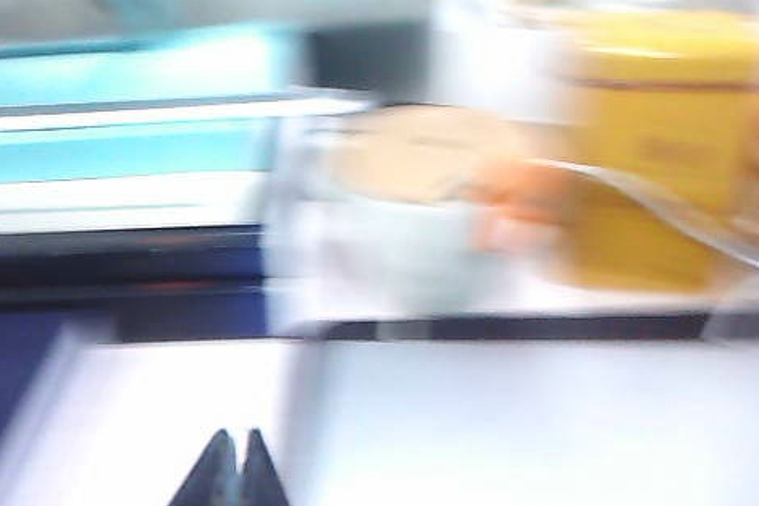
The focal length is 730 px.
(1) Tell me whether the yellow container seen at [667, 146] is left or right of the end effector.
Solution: Right, I think.
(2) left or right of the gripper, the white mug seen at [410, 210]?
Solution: Right, as far as I can tell.
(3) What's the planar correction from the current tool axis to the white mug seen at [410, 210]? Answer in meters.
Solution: It's 0.049 m right and 0.112 m down in the gripper's frame.
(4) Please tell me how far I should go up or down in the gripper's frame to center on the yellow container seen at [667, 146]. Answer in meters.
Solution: The gripper should go 0.095 m down.
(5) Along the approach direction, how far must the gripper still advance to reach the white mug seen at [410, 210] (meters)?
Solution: Around 0.205 m forward.
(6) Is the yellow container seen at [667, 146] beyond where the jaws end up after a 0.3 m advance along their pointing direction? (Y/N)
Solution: N
